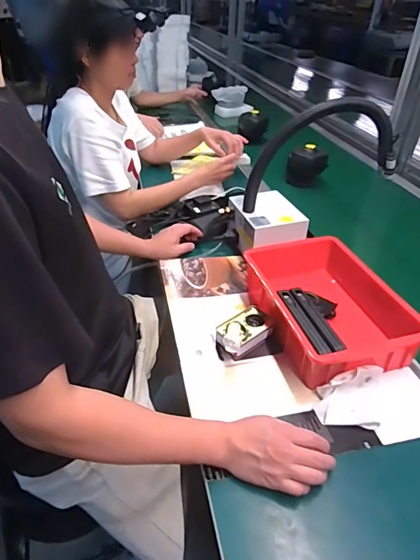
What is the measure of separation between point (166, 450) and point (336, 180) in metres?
1.222

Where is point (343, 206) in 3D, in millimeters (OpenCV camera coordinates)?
(490, -275, 1440)

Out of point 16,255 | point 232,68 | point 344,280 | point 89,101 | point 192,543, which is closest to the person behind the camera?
point 16,255

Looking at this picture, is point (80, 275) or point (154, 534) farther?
point (154, 534)

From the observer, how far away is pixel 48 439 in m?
0.380

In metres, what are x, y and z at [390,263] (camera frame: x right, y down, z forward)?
(0.632, -0.063, 1.394)

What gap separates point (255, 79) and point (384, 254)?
173.6 centimetres

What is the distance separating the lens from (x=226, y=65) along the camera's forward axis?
8.497 ft

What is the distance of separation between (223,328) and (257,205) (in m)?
0.336

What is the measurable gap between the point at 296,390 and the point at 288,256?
12.23 inches

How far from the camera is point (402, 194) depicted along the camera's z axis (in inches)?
51.07

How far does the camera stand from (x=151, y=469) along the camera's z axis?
0.556 metres

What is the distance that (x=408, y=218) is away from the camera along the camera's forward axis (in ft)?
4.282

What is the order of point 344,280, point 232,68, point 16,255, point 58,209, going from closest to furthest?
1. point 16,255
2. point 58,209
3. point 344,280
4. point 232,68

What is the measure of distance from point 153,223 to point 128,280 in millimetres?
223

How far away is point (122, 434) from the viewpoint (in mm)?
413

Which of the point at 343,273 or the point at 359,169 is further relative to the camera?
the point at 359,169

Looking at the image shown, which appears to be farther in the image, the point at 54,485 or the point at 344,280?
the point at 344,280

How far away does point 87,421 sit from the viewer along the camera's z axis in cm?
39.0

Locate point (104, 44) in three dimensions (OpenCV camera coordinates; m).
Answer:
(-0.255, -0.572, 0.891)

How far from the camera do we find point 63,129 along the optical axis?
920 mm

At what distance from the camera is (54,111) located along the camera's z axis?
37.97 inches

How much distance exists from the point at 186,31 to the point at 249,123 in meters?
0.756
